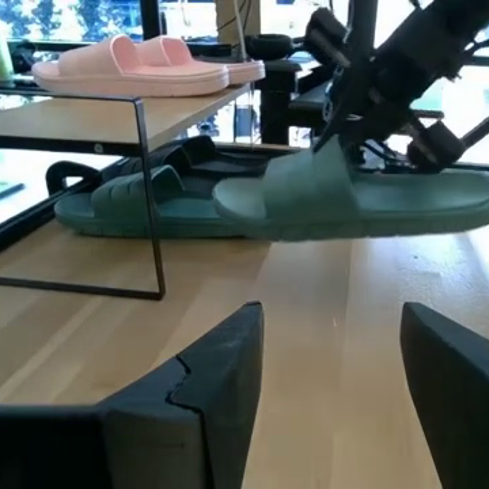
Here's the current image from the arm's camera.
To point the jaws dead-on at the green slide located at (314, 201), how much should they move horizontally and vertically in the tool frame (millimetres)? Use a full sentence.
To center the green slide located at (314, 201) on the tool axis, the gripper moves 6 mm to the right and 31 mm down.
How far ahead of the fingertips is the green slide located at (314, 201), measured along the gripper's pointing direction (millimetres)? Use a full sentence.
Along the gripper's pointing direction, the green slide located at (314, 201) lies ahead of the fingertips by 257 mm.
